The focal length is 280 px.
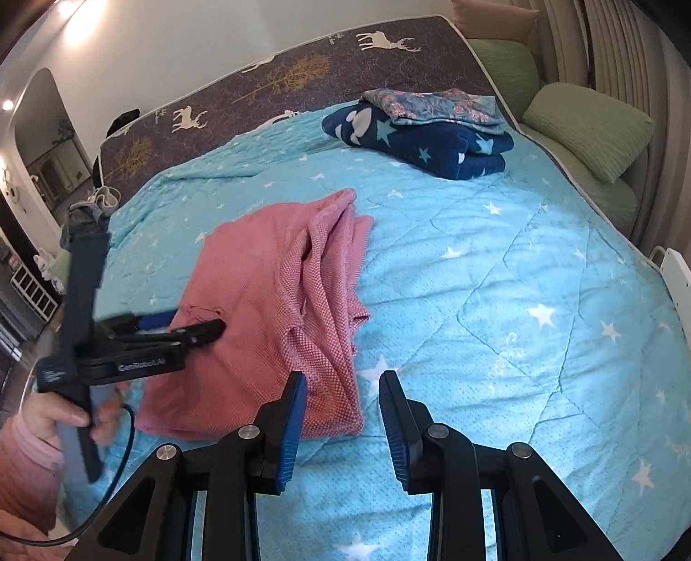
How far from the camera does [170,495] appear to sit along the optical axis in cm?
4.2

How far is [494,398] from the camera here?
147 millimetres

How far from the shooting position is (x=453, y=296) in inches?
8.39

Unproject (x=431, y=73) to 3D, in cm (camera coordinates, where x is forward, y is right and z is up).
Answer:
(80.0, 31.0, 77.3)

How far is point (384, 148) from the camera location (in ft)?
1.546

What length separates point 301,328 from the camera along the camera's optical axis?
0.167 m

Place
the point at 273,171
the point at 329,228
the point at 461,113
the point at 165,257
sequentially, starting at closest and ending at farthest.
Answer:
the point at 329,228, the point at 461,113, the point at 165,257, the point at 273,171

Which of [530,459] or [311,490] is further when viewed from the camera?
[311,490]

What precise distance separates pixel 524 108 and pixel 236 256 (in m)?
1.201

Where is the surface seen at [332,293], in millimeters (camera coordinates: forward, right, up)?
(190, -9, -8)

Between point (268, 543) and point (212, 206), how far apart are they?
56.6 cm

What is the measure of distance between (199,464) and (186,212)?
0.652m

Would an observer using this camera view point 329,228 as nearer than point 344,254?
No

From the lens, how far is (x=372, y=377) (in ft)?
0.563

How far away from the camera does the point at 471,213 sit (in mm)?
320

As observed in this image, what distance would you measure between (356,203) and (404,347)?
216 millimetres

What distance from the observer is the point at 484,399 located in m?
0.147

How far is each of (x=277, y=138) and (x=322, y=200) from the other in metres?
0.668

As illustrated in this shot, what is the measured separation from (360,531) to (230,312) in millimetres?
189

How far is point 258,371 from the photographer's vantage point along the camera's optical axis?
17.0 cm

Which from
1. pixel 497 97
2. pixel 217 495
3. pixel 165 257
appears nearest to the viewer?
pixel 217 495

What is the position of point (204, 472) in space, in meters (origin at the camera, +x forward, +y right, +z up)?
(0.057, -0.039, -0.052)

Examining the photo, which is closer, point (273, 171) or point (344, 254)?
point (344, 254)
